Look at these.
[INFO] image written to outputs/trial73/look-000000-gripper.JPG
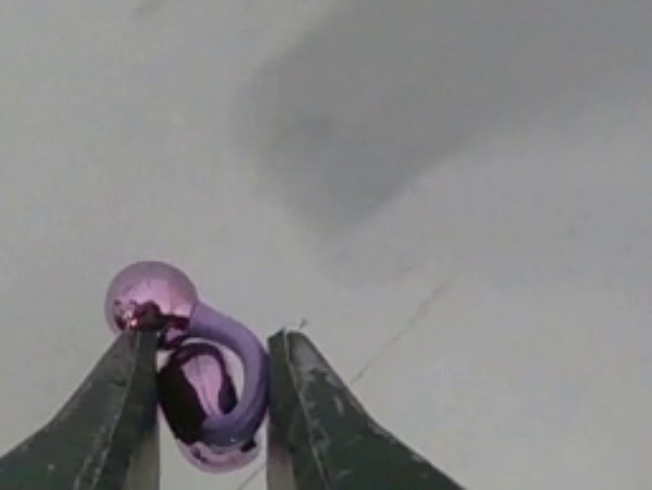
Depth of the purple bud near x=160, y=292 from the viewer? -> Approximately 15.2 cm.
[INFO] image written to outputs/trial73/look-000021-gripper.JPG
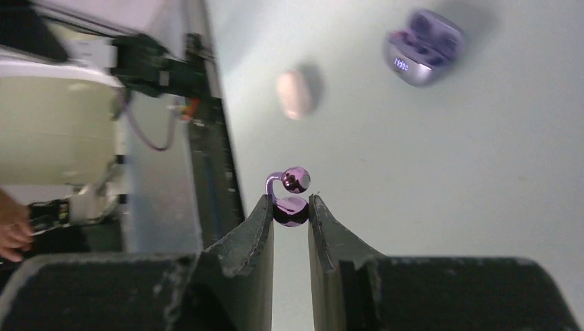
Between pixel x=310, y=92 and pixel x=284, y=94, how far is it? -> Approximately 3.2 cm.
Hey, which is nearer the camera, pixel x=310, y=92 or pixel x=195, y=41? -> Pixel x=310, y=92.
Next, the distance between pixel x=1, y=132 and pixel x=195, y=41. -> Approximately 147.1 cm.
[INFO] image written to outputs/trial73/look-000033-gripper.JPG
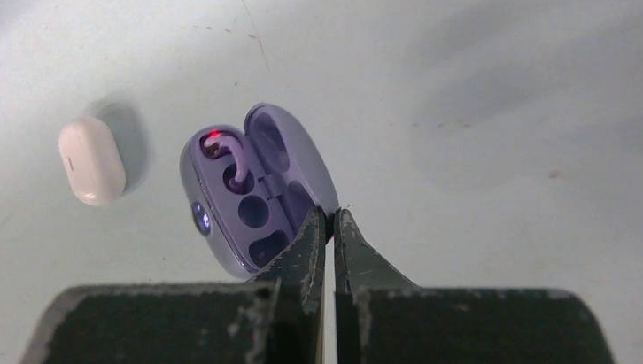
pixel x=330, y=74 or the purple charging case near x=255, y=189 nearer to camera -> The purple charging case near x=255, y=189.
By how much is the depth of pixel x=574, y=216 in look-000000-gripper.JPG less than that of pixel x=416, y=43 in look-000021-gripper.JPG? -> 7.4 cm.
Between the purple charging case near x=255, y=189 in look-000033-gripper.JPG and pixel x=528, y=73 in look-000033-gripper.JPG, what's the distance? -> Approximately 17.9 cm.
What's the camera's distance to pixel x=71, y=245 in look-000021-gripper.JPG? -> Approximately 91.5 cm.
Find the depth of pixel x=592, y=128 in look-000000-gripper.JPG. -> Approximately 17.7 cm.
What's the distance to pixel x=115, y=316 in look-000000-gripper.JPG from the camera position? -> Approximately 15.6 cm.
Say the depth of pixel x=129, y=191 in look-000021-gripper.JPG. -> Approximately 79.6 cm.
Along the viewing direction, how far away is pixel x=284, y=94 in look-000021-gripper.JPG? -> Approximately 36.4 cm.
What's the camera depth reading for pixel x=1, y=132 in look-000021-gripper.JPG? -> Approximately 140.2 cm.
